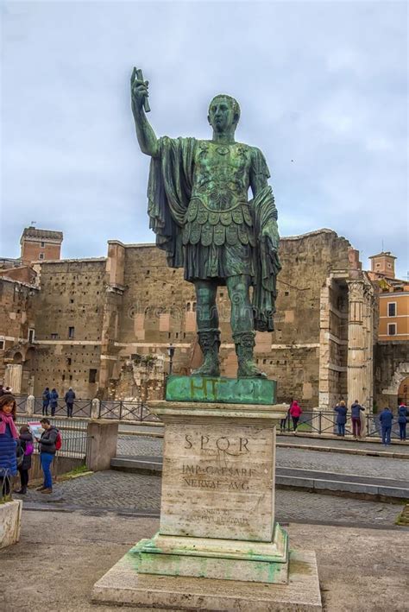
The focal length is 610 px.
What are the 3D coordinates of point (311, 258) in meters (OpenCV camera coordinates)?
(5.69, -2.53, 32.56)

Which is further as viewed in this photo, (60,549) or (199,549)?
(60,549)

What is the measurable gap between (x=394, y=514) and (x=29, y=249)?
6069cm

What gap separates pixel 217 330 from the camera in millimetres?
4895

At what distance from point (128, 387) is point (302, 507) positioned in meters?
24.4

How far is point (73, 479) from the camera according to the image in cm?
1086

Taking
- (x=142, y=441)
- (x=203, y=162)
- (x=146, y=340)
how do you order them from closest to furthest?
(x=203, y=162), (x=142, y=441), (x=146, y=340)

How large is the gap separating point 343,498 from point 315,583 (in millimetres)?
6124

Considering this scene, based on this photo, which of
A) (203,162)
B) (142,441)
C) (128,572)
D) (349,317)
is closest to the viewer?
(128,572)

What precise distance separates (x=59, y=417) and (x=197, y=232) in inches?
776

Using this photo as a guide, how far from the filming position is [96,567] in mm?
4512

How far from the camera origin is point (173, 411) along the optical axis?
4.25 metres

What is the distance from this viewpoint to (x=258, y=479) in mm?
4180

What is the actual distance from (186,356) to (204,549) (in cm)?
3209

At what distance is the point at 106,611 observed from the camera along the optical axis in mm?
3648

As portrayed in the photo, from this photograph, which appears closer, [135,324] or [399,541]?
[399,541]

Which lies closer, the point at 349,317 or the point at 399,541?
the point at 399,541

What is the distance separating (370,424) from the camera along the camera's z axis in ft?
72.7

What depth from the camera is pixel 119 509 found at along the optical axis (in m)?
7.66

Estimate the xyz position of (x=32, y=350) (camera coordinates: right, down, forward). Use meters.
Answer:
(-11.11, 2.90, 39.38)

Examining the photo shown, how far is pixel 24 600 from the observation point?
379cm

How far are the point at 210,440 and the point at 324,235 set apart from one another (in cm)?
2894

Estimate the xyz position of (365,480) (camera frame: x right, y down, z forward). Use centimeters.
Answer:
(275, 298, 1044)
